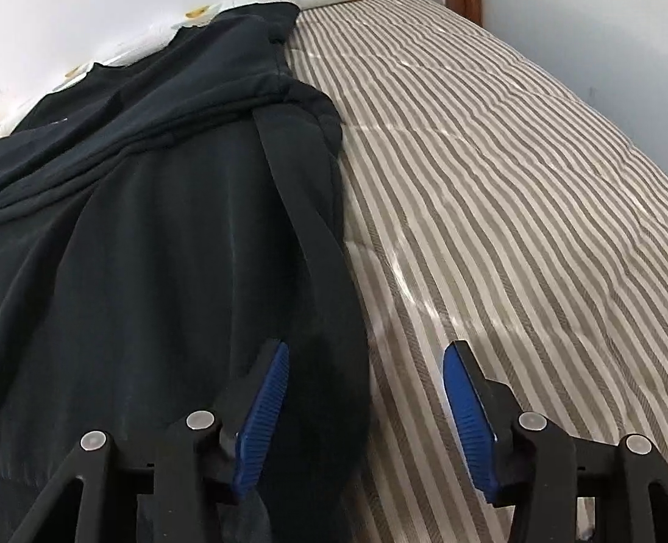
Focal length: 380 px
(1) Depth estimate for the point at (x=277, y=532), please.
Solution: 0.103 m
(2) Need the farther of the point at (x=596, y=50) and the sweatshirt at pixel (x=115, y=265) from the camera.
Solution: The point at (x=596, y=50)
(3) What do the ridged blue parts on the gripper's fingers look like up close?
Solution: The blue pads have fine parallel ridges running across them.
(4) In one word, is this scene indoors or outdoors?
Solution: Indoors
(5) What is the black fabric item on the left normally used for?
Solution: It looks like a garment, which is normally worn on the body as clothing.
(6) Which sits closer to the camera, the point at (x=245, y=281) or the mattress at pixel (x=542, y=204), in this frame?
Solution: The point at (x=245, y=281)
